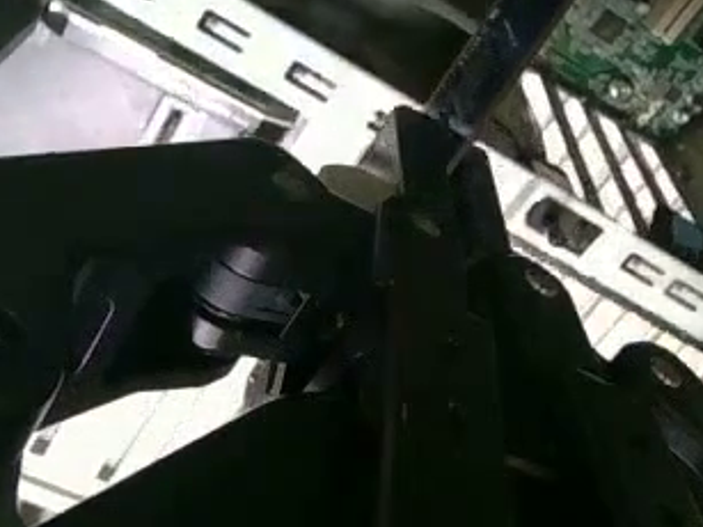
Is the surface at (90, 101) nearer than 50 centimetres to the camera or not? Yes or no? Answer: Yes
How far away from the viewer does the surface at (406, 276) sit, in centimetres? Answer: Maybe 9.9 centimetres.
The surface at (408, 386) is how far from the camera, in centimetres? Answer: The surface at (408, 386) sits about 8.3 centimetres away.
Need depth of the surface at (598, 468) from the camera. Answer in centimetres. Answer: The camera is 8.3 centimetres from the surface at (598, 468).
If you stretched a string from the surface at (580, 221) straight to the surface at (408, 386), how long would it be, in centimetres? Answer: Close to 14.9 centimetres.
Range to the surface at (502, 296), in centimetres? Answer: Maybe 11.4 centimetres.
